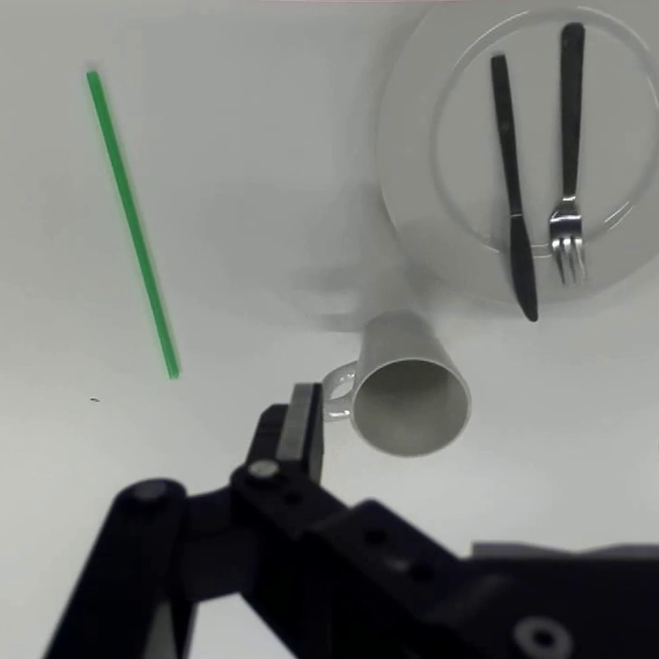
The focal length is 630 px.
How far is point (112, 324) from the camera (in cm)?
52.7
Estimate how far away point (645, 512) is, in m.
0.630
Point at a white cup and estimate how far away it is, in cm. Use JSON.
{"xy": [402, 404], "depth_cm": 50.2}
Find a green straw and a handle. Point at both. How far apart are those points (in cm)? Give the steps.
Green straw: pixel (93, 76), depth ≈ 44.2 cm
Handle: pixel (337, 405), depth ≈ 48.5 cm
Difference in the image plane ≈ 29.2 cm
Depth difference = 48.5 - 44.2 = 4.3 cm
Total distance = sqrt(difference in the image plane^2 + depth difference^2) = sqrt(29.2^2 + 4.3^2) = 29.5 cm
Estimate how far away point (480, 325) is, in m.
0.536
